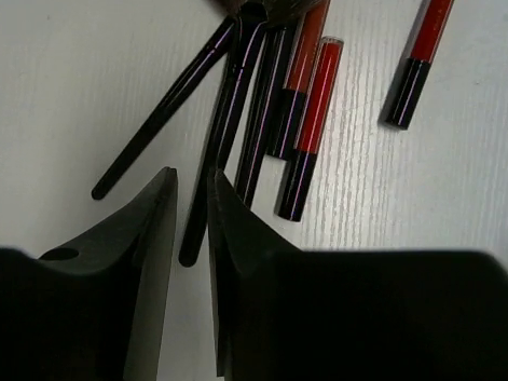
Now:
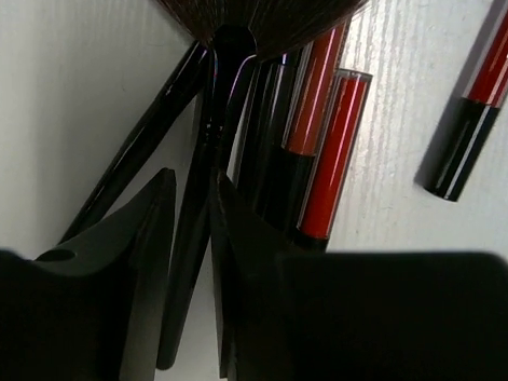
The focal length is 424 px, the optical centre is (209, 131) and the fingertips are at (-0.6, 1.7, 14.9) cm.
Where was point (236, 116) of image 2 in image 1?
[252, 61]
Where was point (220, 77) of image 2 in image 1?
[243, 34]
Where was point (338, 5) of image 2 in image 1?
out of view
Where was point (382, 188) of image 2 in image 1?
[355, 126]
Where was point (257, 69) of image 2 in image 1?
[267, 35]
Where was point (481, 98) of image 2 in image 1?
[418, 57]
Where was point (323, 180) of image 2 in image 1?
[312, 111]
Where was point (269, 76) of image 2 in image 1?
[274, 40]
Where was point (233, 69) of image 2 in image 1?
[252, 29]
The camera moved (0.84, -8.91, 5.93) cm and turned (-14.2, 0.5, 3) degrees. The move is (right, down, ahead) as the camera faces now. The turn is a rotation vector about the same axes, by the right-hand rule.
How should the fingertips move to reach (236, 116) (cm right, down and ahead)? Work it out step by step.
In image 1: (252, 61)
Lens distortion: small
With the camera's turn undone = (252, 61) rotated by (14.2, -0.5, -3) degrees = (245, -56)
Shift in y = -56 - 116 = -172 px
Pixels from centre = -56 - 131 = -187 px
Depth = (focal length * move down - pixels from centre * move ahead) / shift = (424 * (-8.91) - (-187) * 5.93) / (-172) = (-3777.84 - (-1108.91)) / (-172) = -2668.93 / (-172) = 15.5 cm
Right of the camera = (x - centre x) * depth / focal length = (236 - 209) * 15.5 / 424 = 1.0 cm
Down from the camera = (y - centre y) * depth / focal length = (116 - 131) * 15.5 / 424 = -0.5 cm
From the fingertips = (right, down, depth) - fingertips = (1.0, -0.5, 15.5) - (-0.6, 1.7, 14.9) = (1.6, -2.2, 0.6) cm
Between the fingers? no
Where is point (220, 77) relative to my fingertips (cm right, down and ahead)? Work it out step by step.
In image 1: (243, 34)
Lens distortion: small
With the camera's turn undone = (243, 34) rotated by (14.2, -0.5, -3) degrees = (234, -87)
Shift in y = -87 - 77 = -164 px
Pixels from centre = -87 - 131 = -218 px
Depth = (focal length * move down - pixels from centre * move ahead) / shift = (424 * (-8.91) - (-218) * 5.93) / (-164) = (-3777.84 - (-1292.74)) / (-164) = -2485.1 / (-164) = 15.2 cm
Right of the camera = (x - centre x) * depth / focal length = (220 - 209) * 15.2 / 424 = 0.4 cm
Down from the camera = (y - centre y) * depth / focal length = (77 - 131) * 15.2 / 424 = -1.9 cm
From the fingertips = (right, down, depth) - fingertips = (0.4, -1.9, 15.2) - (-0.6, 1.7, 14.9) = (1.0, -3.6, 0.3) cm
Between the fingers? no
